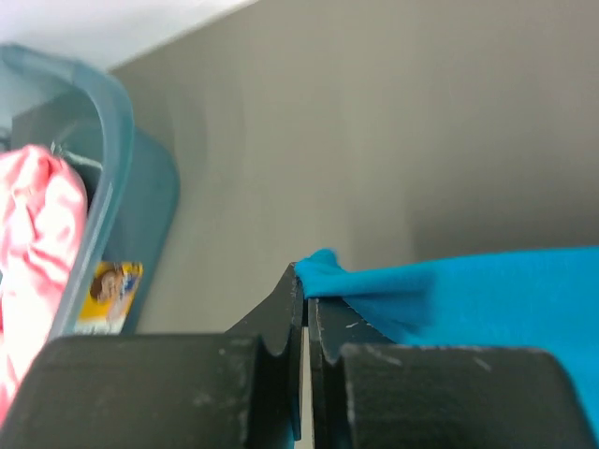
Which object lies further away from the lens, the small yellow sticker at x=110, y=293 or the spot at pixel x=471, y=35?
The small yellow sticker at x=110, y=293.
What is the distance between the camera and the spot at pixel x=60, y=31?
~30 cm.
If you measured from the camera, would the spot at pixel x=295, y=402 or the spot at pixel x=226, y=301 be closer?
The spot at pixel x=295, y=402.
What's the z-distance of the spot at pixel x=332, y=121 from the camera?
~25 cm.
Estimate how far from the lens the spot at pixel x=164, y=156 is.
~30 cm.
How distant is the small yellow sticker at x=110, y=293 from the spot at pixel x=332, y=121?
~19 cm.
